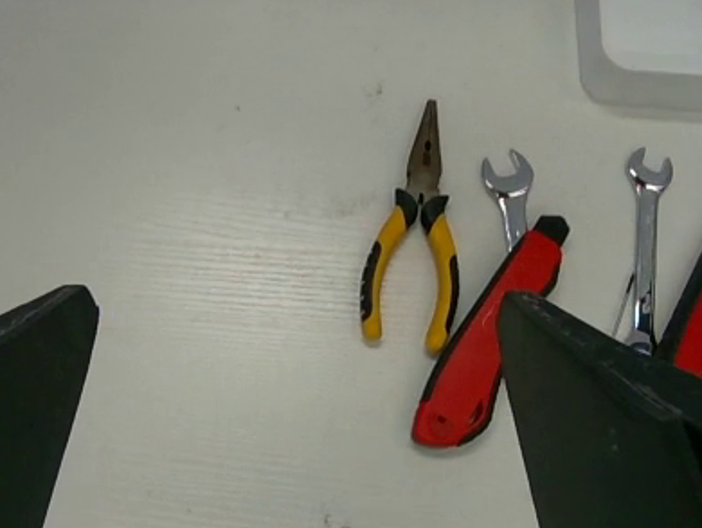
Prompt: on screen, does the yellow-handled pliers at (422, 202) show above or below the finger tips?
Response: above

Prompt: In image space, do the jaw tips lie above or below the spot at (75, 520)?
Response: above

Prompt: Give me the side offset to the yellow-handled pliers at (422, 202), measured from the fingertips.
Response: right: 67 mm

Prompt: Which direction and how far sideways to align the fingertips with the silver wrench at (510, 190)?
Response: right: 124 mm

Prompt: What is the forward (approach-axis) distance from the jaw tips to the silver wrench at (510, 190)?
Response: approx. 217 mm

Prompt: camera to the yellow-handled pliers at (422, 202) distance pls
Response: approx. 434 mm

